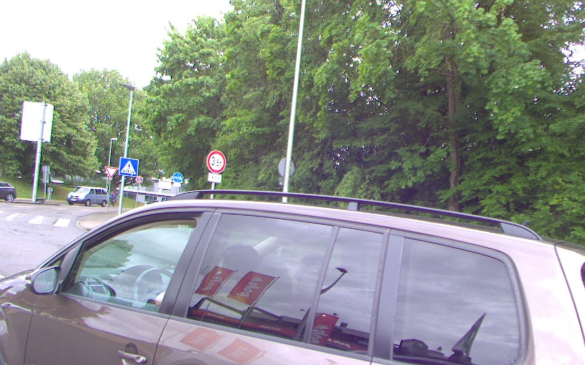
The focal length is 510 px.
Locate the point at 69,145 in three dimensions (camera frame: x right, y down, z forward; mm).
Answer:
(-25130, -3818, 62650)

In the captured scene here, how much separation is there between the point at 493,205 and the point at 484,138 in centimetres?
216

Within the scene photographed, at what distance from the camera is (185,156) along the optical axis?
37.6 meters

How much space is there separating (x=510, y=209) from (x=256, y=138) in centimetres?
1189

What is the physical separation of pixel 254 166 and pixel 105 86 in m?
59.0

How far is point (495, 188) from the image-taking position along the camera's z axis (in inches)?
646

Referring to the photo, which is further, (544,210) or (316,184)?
(316,184)

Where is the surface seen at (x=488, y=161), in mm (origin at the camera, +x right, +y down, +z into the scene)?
(7035, -743, 17854)

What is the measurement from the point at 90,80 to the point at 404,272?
86102 millimetres

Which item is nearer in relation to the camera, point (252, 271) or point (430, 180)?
point (252, 271)

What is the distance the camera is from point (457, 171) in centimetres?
1791

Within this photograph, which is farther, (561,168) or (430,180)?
(430,180)

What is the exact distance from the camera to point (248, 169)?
2939 centimetres

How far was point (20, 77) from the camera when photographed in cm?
5817

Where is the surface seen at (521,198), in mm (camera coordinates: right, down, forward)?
(7676, 489, 16476)

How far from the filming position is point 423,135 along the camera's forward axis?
762 inches

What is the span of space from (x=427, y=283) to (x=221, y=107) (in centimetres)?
3205

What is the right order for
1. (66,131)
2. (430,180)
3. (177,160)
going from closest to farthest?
(430,180), (177,160), (66,131)

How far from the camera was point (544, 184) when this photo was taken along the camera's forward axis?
14.9 metres

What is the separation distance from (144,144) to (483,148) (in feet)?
217

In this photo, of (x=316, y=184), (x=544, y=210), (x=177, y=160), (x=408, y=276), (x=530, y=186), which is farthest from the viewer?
(x=177, y=160)

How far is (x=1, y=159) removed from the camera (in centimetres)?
6425

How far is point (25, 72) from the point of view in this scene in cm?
5828
